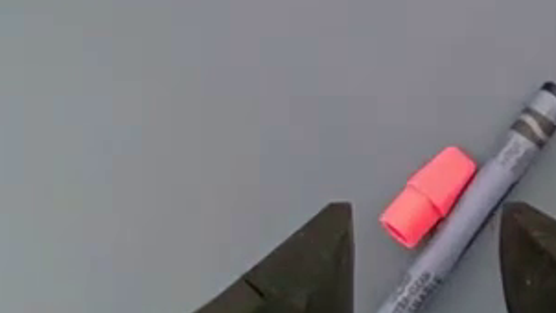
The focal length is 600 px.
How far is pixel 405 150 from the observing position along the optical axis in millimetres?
145

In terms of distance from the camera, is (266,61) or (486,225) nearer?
(486,225)

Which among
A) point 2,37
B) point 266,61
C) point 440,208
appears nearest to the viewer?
point 440,208

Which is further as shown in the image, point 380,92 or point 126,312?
point 126,312

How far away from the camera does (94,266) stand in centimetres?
17.3

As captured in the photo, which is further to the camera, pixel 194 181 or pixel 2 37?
pixel 2 37

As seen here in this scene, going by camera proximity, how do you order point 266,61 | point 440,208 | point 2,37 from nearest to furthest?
point 440,208 < point 266,61 < point 2,37

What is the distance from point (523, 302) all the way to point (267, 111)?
8.5cm

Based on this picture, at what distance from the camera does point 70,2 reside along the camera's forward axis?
7.18 inches

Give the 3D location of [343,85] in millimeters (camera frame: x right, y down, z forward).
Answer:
(17, -18, 151)

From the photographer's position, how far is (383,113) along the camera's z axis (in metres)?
0.147

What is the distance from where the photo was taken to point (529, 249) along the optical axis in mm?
90

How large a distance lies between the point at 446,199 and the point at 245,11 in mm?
73

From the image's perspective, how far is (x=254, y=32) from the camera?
161mm

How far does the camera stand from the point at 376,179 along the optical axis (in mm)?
147

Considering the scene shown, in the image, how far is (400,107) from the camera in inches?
5.74

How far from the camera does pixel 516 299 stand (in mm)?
97

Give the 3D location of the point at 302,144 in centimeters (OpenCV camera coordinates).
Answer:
(0.7, -0.3, 15.4)

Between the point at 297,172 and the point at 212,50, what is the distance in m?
0.041

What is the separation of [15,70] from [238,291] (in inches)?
5.54

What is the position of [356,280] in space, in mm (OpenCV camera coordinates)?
(20, 30, 147)

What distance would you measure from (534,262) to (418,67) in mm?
69

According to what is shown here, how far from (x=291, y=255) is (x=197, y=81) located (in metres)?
0.094
